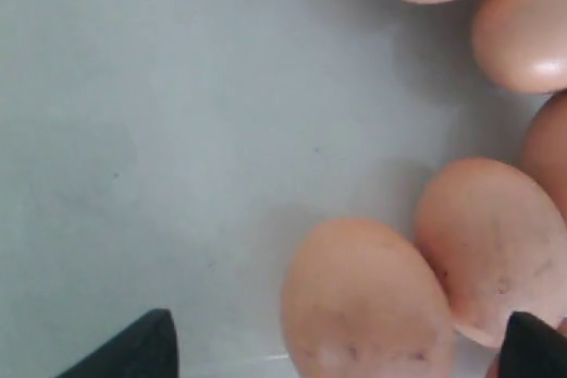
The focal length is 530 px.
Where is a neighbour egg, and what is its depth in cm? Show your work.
Pixel: (368, 333)
Edges: (282, 324), (451, 324)
Size in pixels = 451 - 282 = 169 px
Physical size ≈ 4.1 cm
Distance from the camera = focal length * physical size / size in pixels = 530 * 4.1 / 169 = 12.9 cm
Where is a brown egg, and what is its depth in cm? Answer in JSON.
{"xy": [552, 25], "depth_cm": 13.6}
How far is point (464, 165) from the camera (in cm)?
13.5
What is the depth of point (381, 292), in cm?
12.1
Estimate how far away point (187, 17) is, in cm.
14.0
